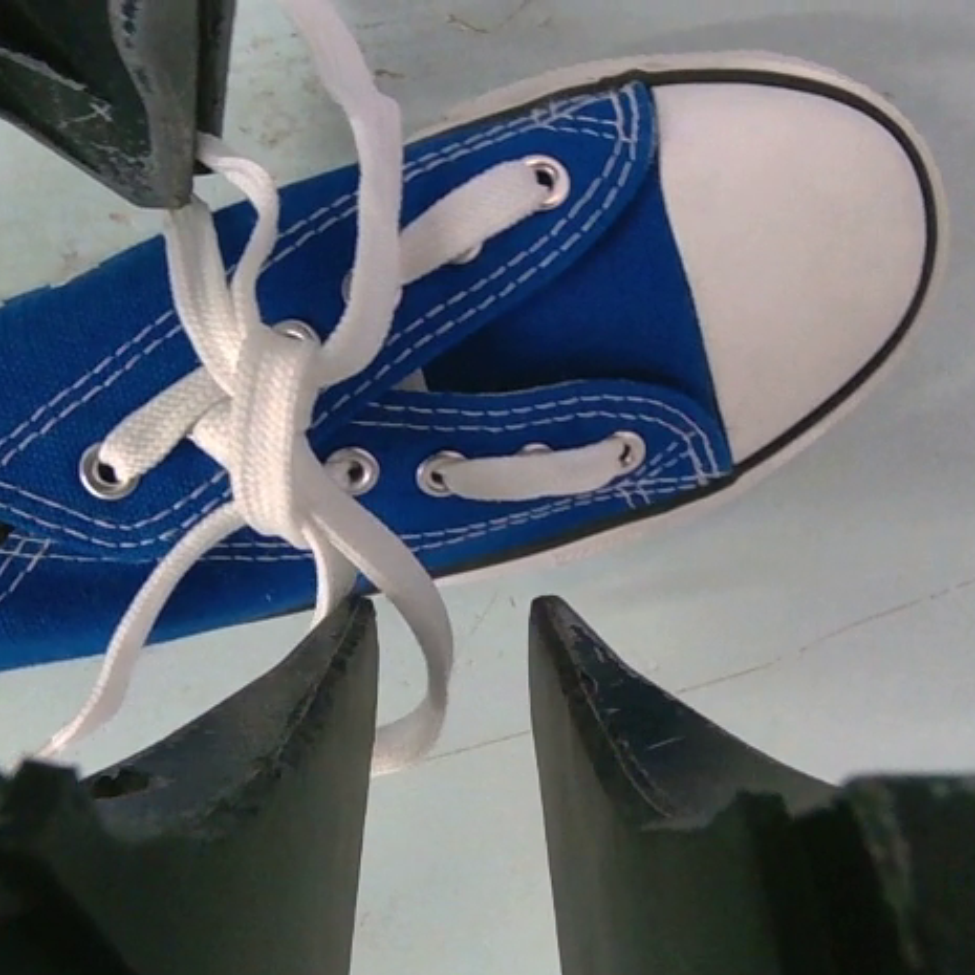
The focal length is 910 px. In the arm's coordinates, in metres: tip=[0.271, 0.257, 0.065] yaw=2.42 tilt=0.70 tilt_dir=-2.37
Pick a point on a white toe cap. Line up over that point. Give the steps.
White toe cap: at (799, 214)
Spot straight below the gripper: (447, 612)
Gap right in the picture ≈ 0.062 m
Gap up in the picture ≈ 0.064 m
Picture right, in the arm's axes = (cos(yaw), sin(yaw)) = (cos(2.42), sin(2.42)) = (-0.751, 0.661)
Picture up, in the arm's axes = (-sin(yaw), cos(yaw)) = (-0.661, -0.751)
Move = gap right × picture right + gap up × picture up = 0.062 × (-0.751, 0.661) + 0.064 × (-0.661, -0.751) = (-0.089, -0.007) m
Goal = tip + move = (0.271, 0.257) + (-0.089, -0.007) = (0.182, 0.250) m
Length of the move = √((-0.089)² + (-0.007)²) = 0.089 m
Lined up before moving (within 0.02 m)? 0.089 ≥ 0.02, so no
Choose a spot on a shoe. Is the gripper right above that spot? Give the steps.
Shoe: at (435, 367)
Spot straight below the gripper: (447, 612)
Gap right in the picture ≈ -0.001 m
Gap up in the picture ≈ 0.039 m
Picture right, in the arm's axes = (cos(yaw), sin(yaw)) = (cos(2.42), sin(2.42)) = (-0.751, 0.661)
Picture up, in the arm's axes = (-sin(yaw), cos(yaw)) = (-0.661, -0.751)
Move = gap right × picture right + gap up × picture up = -0.001 × (-0.751, 0.661) + 0.039 × (-0.661, -0.751) = (-0.025, -0.030) m
Goal = tip + move = (0.271, 0.257) + (-0.025, -0.030) = (0.246, 0.227) m
Length of the move = √((-0.025)² + (-0.030)²) = 0.039 m
Lined up (within 0.02 m)? 0.039 ≥ 0.02, so no
